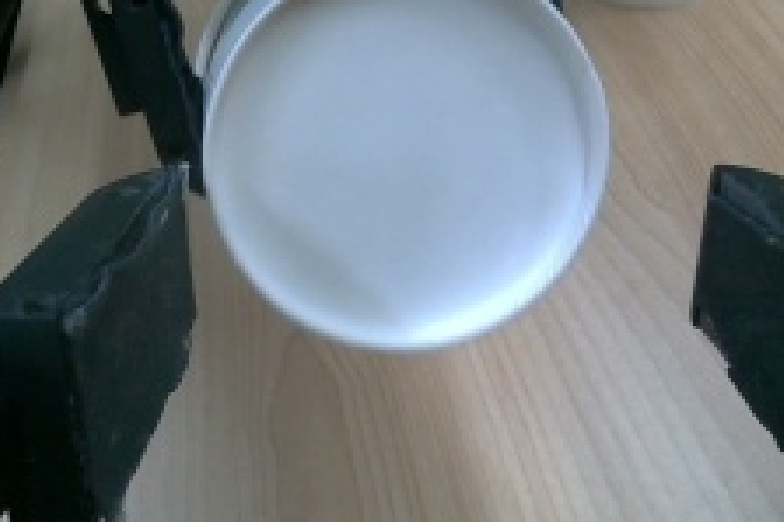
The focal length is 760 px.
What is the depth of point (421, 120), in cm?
10.5
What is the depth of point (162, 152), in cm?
13.5
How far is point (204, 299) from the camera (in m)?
0.262
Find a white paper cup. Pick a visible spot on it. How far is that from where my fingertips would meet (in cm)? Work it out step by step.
Where the fingertips would meet: at (443, 219), depth ≈ 11.2 cm
White paper cup: at (407, 141), depth ≈ 10.6 cm
Ahead = object depth − fingertip depth = 10.6 − 11.2 = -0.6 cm
Right of the fingertips ≈ -0.5 cm
Down from the fingertips ≈ -1.1 cm
Total distance = √(ahead² + right² + down²) = √((-0.6)² + (-0.5)² + (-1.1)²) = 1.3 cm
